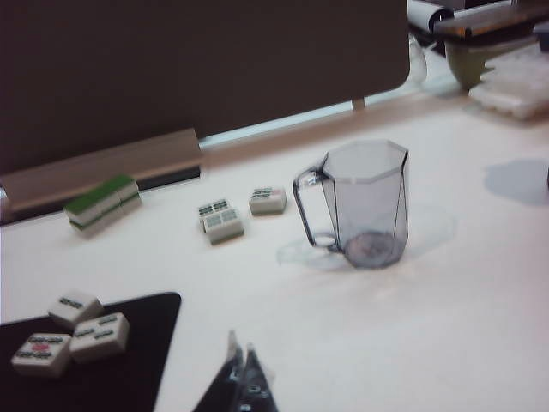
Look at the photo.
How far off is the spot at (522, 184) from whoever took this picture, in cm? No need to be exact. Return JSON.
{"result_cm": 45}

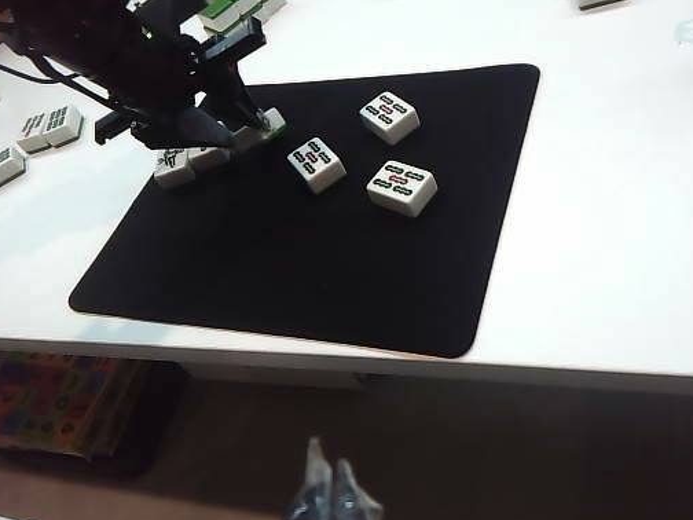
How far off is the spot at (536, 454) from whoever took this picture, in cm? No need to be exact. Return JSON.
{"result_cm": 109}

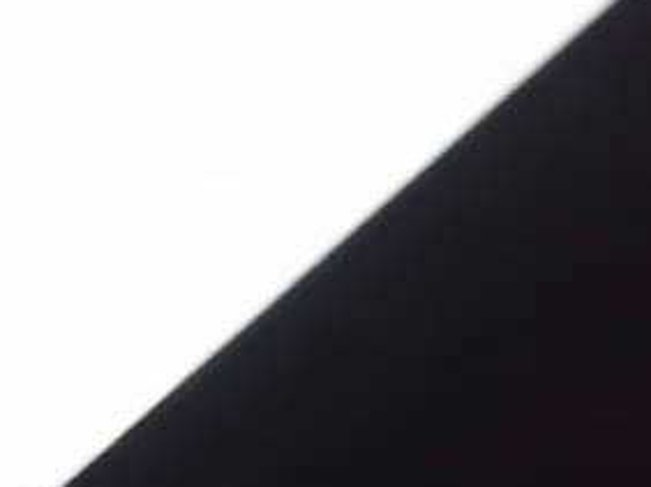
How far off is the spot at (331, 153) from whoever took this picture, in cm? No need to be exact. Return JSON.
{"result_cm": 17}

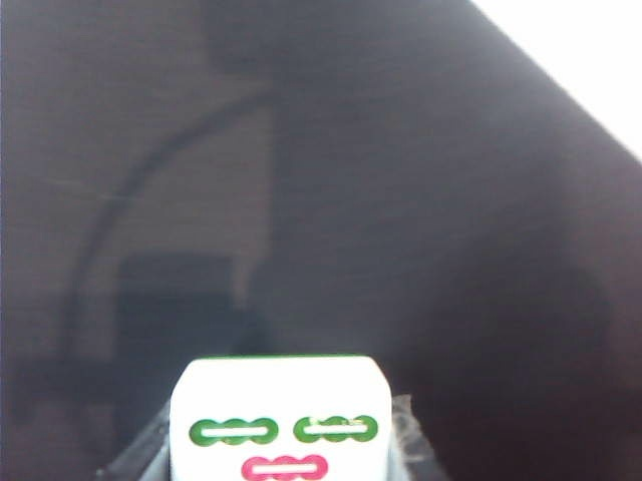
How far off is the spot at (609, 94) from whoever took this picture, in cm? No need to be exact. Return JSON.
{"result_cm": 11}

